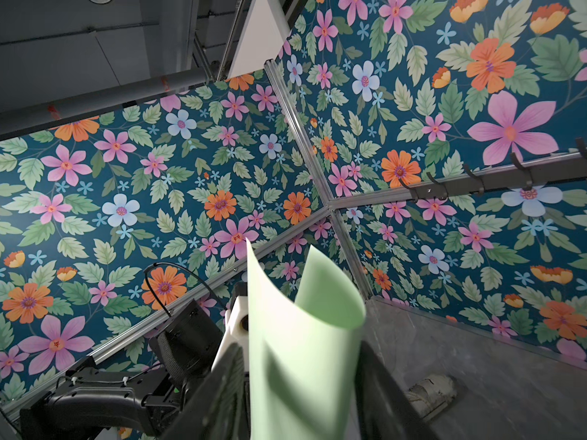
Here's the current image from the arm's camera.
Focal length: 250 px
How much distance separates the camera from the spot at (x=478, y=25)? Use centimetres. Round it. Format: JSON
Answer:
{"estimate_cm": 41}
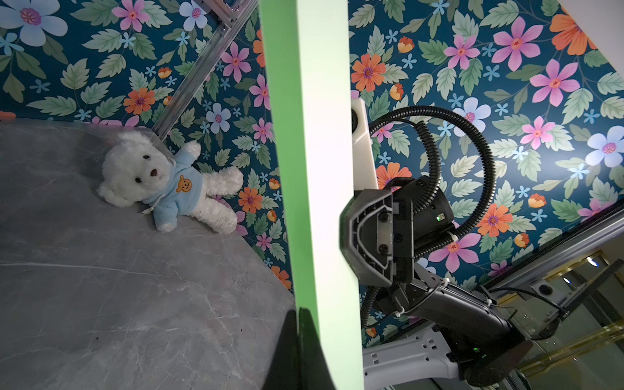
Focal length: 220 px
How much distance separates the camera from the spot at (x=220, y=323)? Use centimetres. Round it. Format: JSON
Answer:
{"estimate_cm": 47}
